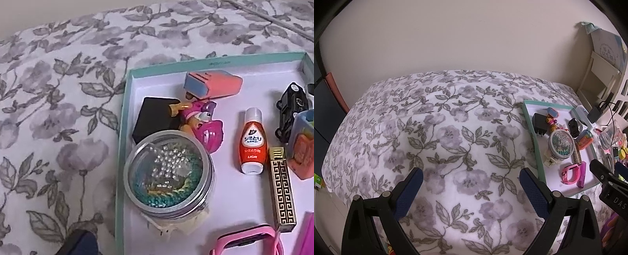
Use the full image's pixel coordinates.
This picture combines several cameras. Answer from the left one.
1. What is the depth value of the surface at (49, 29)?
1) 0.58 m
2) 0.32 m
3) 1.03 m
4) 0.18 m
1
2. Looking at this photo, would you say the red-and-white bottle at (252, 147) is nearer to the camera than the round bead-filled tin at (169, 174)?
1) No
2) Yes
1
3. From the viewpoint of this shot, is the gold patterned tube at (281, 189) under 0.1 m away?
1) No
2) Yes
1
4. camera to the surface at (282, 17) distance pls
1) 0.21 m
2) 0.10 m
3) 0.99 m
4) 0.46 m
4
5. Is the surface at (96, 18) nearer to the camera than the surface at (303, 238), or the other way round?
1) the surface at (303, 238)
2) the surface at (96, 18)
1
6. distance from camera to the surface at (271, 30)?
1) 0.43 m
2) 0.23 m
1
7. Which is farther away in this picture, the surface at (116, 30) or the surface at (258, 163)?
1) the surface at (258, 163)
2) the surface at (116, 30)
2
